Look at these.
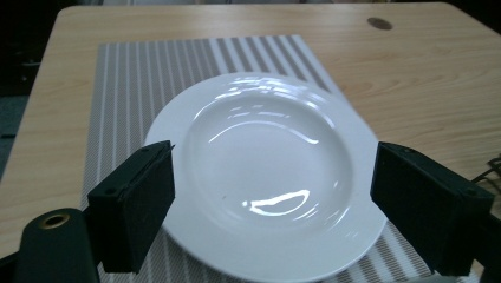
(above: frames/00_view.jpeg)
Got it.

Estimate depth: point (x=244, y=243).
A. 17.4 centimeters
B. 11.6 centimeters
A

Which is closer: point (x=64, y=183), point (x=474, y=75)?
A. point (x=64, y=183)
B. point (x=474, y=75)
A

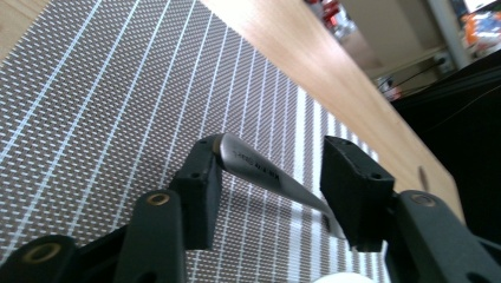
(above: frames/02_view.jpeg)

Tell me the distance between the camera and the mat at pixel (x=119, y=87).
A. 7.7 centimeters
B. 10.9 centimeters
B

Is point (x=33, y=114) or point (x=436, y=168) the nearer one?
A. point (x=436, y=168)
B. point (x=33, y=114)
B

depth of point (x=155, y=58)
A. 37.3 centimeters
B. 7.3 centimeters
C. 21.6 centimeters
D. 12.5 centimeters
D

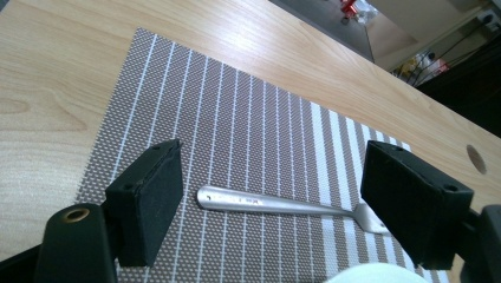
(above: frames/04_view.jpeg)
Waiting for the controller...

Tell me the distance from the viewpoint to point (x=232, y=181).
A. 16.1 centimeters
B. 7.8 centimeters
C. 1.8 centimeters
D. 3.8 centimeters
A

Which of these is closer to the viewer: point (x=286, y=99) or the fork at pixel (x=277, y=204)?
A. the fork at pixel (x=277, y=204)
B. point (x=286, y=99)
A

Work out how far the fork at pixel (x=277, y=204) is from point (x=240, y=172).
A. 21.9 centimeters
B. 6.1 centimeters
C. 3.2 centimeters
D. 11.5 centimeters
C

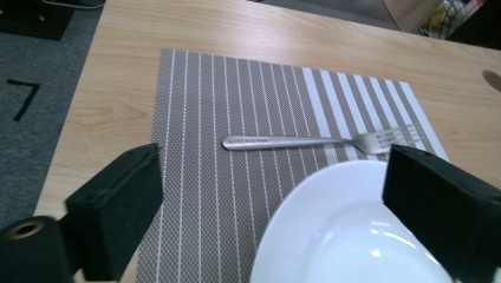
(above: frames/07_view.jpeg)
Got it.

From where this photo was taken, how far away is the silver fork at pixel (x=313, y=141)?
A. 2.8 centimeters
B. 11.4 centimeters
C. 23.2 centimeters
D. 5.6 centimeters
C

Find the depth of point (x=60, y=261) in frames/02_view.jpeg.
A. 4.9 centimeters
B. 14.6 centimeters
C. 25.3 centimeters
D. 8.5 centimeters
A

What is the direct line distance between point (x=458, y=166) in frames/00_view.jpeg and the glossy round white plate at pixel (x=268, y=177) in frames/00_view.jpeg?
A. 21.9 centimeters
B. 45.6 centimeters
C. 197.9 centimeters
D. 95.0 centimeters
A

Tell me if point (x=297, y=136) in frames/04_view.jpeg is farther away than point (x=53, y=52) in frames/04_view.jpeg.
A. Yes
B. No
A

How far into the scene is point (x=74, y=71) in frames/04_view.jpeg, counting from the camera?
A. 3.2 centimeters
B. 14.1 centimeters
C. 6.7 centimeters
B

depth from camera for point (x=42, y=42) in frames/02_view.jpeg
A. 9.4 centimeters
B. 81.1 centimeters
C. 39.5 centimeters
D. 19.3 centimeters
A

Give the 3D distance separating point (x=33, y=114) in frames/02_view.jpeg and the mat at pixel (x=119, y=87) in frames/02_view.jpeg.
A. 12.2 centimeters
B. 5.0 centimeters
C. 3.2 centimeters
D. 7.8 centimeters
C

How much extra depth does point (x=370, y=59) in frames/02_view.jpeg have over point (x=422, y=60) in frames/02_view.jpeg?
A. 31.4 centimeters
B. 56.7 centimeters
A

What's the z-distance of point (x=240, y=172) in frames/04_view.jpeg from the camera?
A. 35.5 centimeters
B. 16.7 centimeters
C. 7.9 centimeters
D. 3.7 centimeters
B

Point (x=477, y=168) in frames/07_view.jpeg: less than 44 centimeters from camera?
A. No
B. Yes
B

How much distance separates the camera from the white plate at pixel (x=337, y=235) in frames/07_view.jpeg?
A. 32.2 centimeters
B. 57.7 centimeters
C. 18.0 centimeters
C

